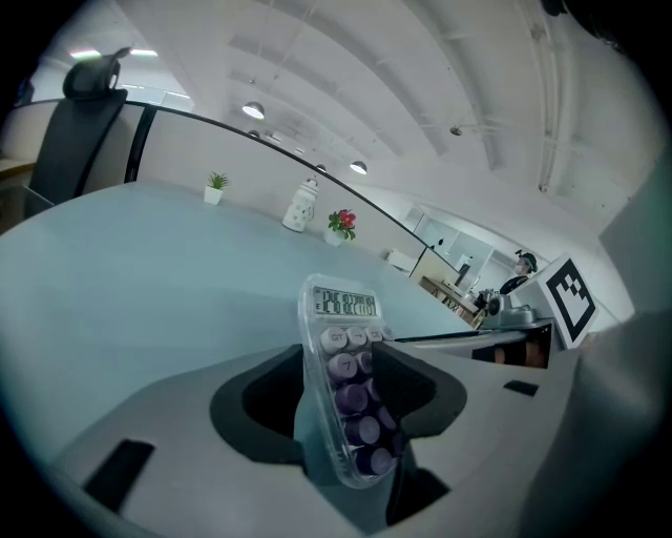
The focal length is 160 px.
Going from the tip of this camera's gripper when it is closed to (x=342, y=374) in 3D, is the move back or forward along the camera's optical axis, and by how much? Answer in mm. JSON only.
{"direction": "back", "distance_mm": 23}

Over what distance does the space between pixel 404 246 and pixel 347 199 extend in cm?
60.8

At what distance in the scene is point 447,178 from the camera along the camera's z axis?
3.07 m

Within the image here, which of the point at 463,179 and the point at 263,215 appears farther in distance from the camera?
the point at 463,179

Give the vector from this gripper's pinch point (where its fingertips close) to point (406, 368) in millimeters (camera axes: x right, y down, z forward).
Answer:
(24, -7, -48)

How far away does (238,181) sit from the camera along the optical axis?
0.46 metres

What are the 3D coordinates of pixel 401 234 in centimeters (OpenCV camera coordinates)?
(43.0, -21.4, 100.7)

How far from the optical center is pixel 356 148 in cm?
445.2

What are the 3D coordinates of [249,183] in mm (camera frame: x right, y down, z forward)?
(-309, -294, 479)

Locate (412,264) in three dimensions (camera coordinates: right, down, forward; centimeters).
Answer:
(59.0, -1.9, 118.2)

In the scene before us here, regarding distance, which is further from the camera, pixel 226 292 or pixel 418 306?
pixel 418 306

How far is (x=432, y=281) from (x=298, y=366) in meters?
1.75

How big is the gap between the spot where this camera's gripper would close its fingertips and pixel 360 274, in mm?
344

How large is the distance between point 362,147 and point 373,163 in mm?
719

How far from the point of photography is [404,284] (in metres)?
0.63

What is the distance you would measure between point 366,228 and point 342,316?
0.78 metres

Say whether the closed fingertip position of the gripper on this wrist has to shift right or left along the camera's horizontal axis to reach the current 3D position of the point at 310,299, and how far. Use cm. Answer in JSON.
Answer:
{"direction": "left", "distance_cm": 2.7}

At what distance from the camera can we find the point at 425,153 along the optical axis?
335.9 centimetres

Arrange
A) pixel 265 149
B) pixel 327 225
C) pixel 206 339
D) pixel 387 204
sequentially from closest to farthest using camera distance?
pixel 206 339
pixel 265 149
pixel 327 225
pixel 387 204

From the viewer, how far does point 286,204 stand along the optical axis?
1.901 ft

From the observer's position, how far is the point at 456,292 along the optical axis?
1.79 meters

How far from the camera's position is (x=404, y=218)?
4.30 m

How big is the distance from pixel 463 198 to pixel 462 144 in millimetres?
1192

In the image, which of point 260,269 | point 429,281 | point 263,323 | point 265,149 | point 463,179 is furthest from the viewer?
point 463,179

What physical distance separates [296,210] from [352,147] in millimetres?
5490

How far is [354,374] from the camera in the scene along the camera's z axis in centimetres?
9.0

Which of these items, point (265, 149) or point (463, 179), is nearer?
point (265, 149)
